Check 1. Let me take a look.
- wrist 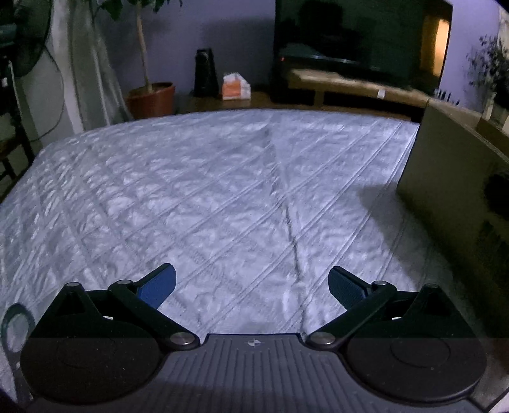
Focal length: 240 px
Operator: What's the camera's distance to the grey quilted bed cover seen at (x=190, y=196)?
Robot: Approx. 0.32 m.
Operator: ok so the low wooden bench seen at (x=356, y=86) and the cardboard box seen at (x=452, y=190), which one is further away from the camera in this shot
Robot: The low wooden bench.
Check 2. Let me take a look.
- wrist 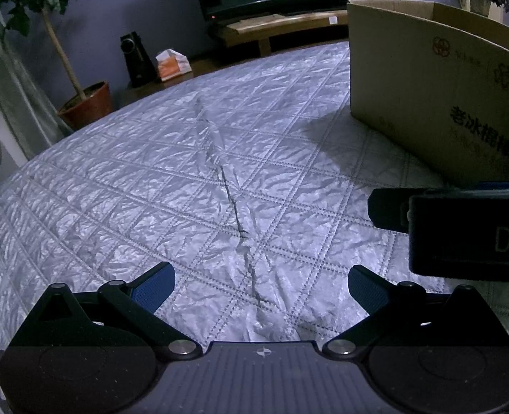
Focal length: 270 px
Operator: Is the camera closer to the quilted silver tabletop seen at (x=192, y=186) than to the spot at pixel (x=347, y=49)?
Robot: Yes.
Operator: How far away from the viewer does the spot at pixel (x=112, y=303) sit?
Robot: Approx. 0.08 m.
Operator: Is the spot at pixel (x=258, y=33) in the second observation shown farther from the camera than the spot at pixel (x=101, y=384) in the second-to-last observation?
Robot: Yes.
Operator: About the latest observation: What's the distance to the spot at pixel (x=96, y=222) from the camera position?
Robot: Approx. 0.30 m.
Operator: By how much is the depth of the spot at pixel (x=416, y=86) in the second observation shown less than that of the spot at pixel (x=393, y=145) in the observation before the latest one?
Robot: 0.24 m.
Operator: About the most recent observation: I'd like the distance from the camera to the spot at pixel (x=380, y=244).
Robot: Approx. 0.21 m.
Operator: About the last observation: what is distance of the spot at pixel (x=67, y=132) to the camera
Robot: Approx. 0.99 m.
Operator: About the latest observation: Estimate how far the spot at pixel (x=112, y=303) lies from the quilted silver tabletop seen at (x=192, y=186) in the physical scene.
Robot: Approx. 0.23 m.
